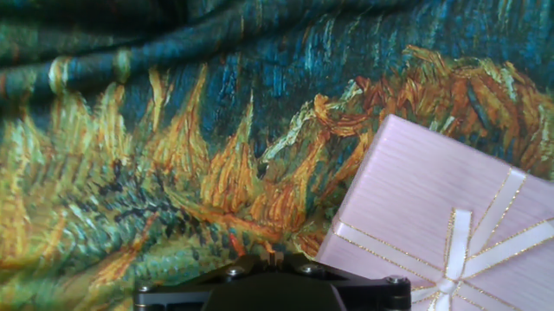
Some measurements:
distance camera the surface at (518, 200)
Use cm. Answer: Approx. 21.6 cm.
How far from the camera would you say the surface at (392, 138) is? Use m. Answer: Approx. 0.228 m.
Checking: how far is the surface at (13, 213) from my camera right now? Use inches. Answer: Approx. 10.5 in.
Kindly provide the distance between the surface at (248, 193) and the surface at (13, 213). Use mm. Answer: Approx. 160 mm.
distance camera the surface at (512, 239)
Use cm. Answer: Approx. 21.5 cm.
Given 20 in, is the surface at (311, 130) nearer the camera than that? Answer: Yes.
